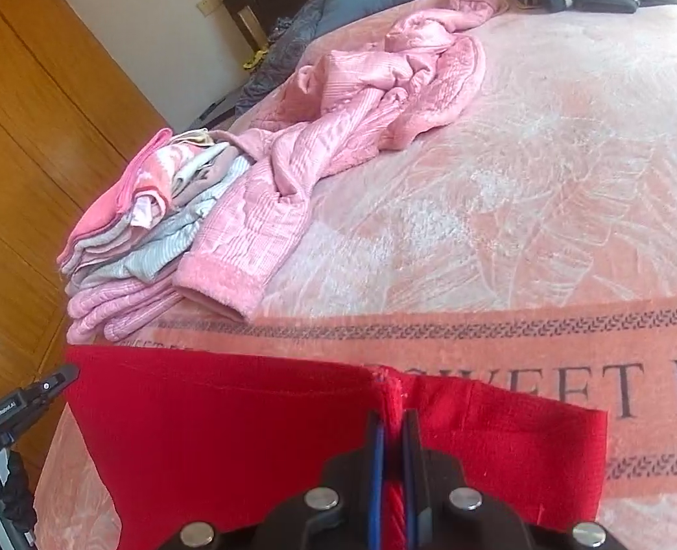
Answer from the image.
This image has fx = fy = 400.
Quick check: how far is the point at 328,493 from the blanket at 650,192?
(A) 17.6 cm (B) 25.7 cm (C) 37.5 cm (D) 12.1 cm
(C)

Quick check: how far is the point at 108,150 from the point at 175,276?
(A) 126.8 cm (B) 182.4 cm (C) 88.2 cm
(B)

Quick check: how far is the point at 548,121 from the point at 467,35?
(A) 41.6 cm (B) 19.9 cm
(A)

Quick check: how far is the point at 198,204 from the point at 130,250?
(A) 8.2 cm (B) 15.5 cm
(B)

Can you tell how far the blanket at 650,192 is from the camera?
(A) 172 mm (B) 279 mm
(B)

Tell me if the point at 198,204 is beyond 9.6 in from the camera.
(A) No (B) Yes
(B)

